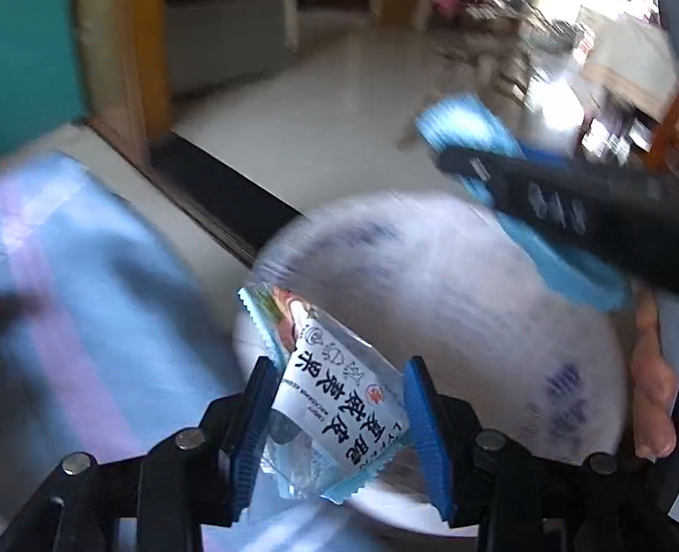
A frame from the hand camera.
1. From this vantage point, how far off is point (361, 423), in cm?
11.9 centimetres, roughly.
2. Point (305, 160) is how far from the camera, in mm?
It's roughly 1287 millimetres from the lens.
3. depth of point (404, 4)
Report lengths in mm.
Roughly 3292 millimetres.
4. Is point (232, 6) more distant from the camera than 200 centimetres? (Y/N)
N
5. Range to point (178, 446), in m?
I'd estimate 0.074 metres.
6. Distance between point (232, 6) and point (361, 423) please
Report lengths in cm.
It comes to 187.2 centimetres.
